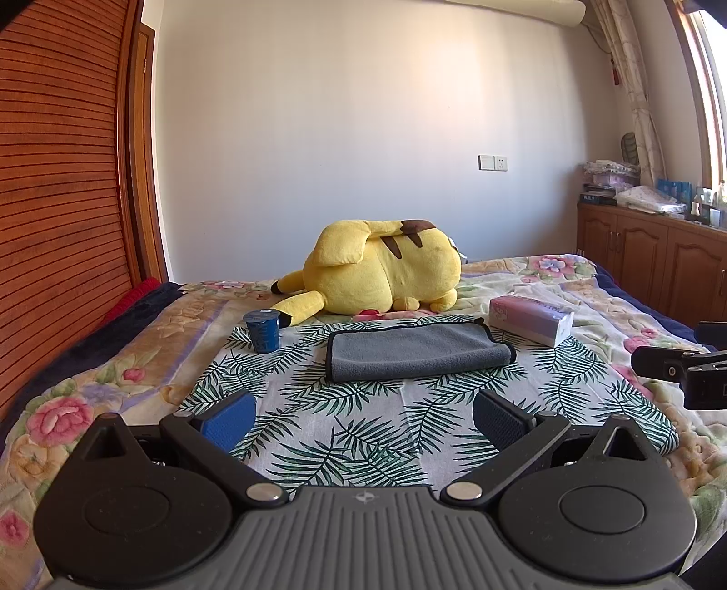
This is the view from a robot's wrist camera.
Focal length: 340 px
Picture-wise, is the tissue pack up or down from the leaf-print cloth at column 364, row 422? Up.
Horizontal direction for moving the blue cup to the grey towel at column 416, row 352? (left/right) Right.
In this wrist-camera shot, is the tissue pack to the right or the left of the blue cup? Right.
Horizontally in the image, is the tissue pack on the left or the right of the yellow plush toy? Right.
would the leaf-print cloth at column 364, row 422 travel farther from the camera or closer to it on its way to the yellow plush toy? Farther.
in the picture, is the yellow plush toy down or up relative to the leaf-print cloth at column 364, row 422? Up.
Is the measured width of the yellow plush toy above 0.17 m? Yes.
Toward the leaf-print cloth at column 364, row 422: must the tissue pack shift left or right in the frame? Left.
